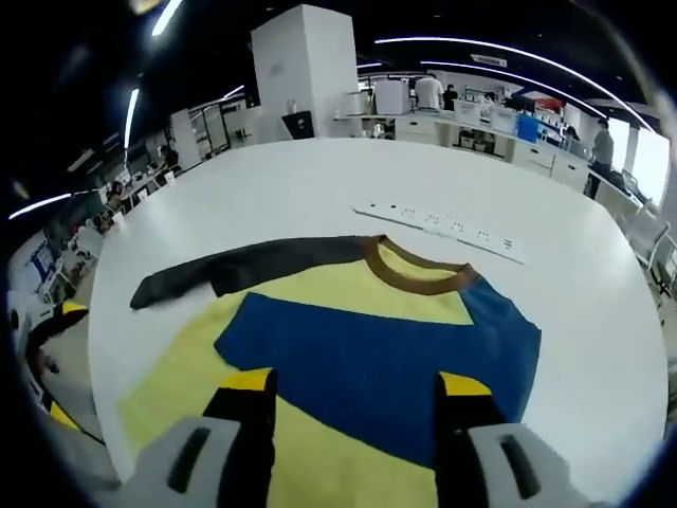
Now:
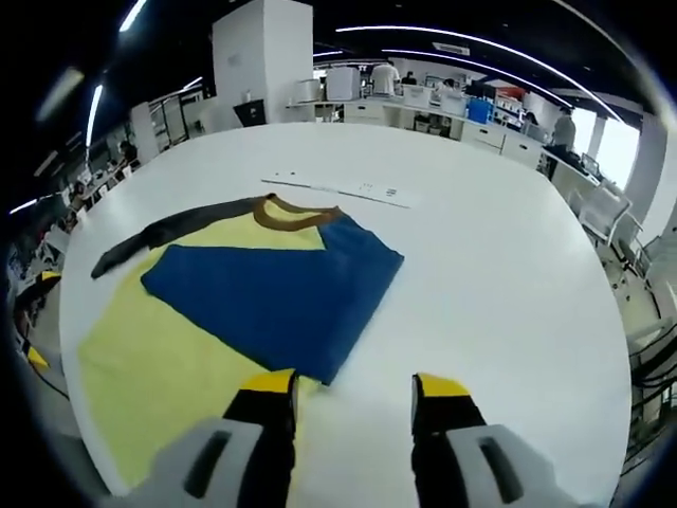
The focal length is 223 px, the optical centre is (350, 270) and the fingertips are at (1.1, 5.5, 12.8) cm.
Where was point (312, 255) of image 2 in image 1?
[460, 332]
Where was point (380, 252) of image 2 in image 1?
[522, 327]
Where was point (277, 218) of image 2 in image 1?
[404, 274]
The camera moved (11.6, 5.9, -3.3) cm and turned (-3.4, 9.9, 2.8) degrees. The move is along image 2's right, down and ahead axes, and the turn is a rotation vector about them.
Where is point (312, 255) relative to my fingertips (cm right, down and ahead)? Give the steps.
Same point in image 1: (460, 332)
Lens distortion: too large to triangulate
Depth ≈ 23.9 cm
Right of the camera = (x − centre x) × depth / focal length = (312 − 350) × 23.9 / 223 = -4.1 cm
Down from the camera = (y − centre y) × depth / focal length = (255 − 270) × 23.9 / 223 = -1.6 cm
From the fingertips = (right, down, depth) − fingertips = (-4.1, -1.6, 23.9) − (1.1, 5.5, 12.8) = (-5.2, -7.1, 11.1) cm
Is that point where the fingertips would close? no
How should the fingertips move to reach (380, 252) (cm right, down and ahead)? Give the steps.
Same point in image 1: (522, 327)
Lens distortion: too large to triangulate
Depth ≈ 24.0 cm
Right of the camera = (x − centre x) × depth / focal length = (380 − 350) × 24.0 / 223 = 3.2 cm
Down from the camera = (y − centre y) × depth / focal length = (252 − 270) × 24.0 / 223 = -1.9 cm
From the fingertips = (right, down, depth) − fingertips = (3.2, -1.9, 24.0) − (1.1, 5.5, 12.8) = (2.1, -7.4, 11.2) cm
Is that point where the fingertips would close? no
